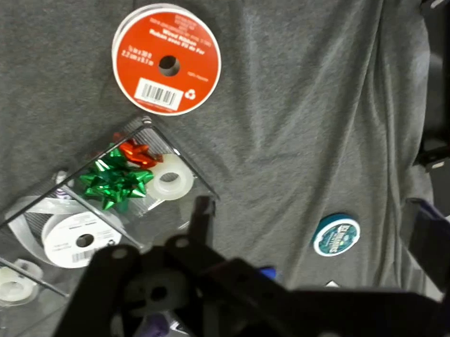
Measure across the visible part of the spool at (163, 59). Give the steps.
Actual span ≈ 9.6 cm
Edge pixels: (112, 59), (220, 59)
Span in pixels = 220 - 112 = 108 px
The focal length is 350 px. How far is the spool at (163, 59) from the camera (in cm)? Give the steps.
Distance from the camera = focal length * actual span / span in pixels = 350 * 9.6 / 108 = 31.1 cm
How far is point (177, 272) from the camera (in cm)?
10.8
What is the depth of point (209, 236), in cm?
13.0
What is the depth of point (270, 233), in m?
0.507
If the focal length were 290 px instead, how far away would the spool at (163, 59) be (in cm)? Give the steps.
Distance from the camera = focal length * actual span / span in pixels = 290 * 9.6 / 108 = 25.8 cm
